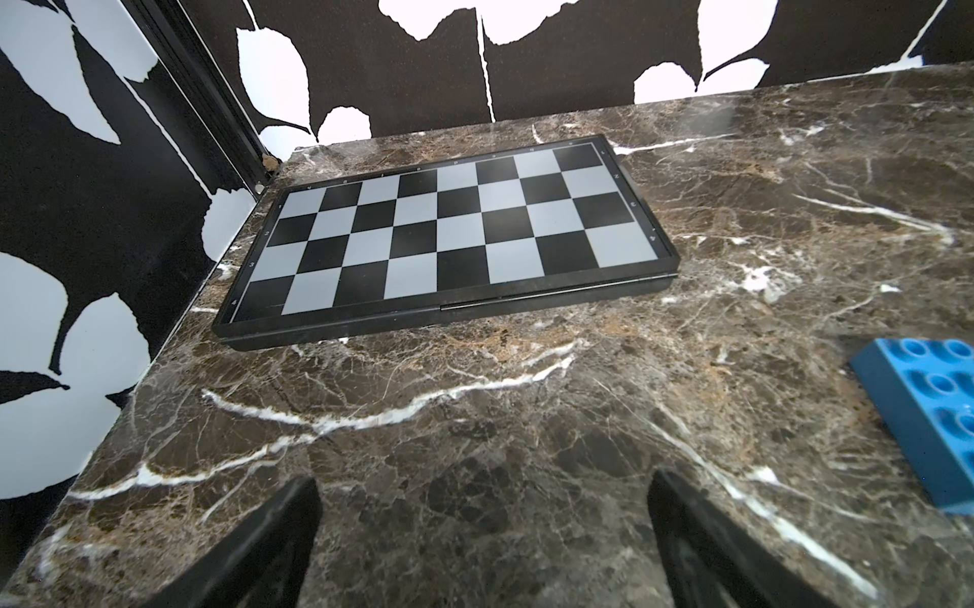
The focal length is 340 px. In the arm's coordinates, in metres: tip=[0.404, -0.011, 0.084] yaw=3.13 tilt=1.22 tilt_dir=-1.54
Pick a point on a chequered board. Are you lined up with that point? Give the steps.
Chequered board: at (448, 230)
Where the gripper would land if lowered vertically: (498, 539)
Gap right in the picture ≈ -0.024 m
Gap up in the picture ≈ 0.160 m
Picture right, in the arm's axes = (cos(yaw), sin(yaw)) = (cos(3.13), sin(3.13)) = (-1.000, 0.012)
Picture up, in the arm's axes = (-sin(yaw), cos(yaw)) = (-0.012, -1.000)
Move = gap right * picture right + gap up * picture up = -0.024 * (-1.000, 0.012) + 0.160 * (-0.012, -1.000) = (0.022, -0.160) m
Target = tip + move = (0.404, -0.011) + (0.022, -0.160) = (0.426, -0.171) m
Length of the move = sqrt(0.022^2 + (-0.160)^2) = 0.162 m
Lined up (within 0.02 m)? 0.162 >= 0.02, so no
